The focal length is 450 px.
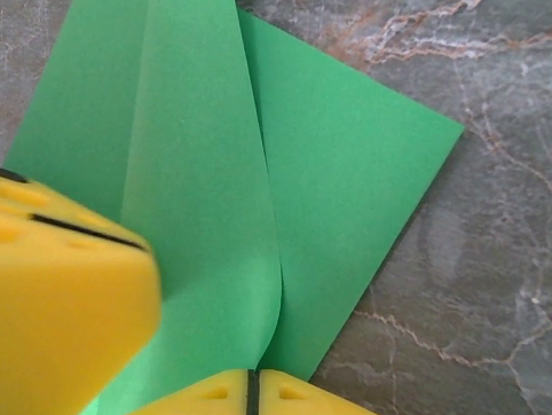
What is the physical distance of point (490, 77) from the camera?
72 millimetres

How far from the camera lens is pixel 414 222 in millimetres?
78

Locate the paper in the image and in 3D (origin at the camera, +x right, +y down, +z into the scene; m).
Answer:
(345, 171), at (0.012, -0.006, 0.082)

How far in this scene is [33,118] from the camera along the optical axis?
4.73 inches

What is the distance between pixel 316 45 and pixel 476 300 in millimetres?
53

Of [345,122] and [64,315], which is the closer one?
[64,315]

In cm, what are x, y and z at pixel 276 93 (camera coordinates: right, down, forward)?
(0.0, -2.2, 8.6)

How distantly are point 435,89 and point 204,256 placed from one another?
5.4 centimetres

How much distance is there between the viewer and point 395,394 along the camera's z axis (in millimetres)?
81

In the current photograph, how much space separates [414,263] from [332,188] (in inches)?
0.77

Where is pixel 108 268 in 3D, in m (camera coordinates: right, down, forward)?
(-0.026, 0.010, 0.068)

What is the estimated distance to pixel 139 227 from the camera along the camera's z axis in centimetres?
9.7

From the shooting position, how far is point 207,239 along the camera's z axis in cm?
9.2

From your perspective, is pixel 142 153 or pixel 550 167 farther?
pixel 142 153

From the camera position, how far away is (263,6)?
3.49 inches

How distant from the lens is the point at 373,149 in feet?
0.262

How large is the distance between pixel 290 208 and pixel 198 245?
22 mm
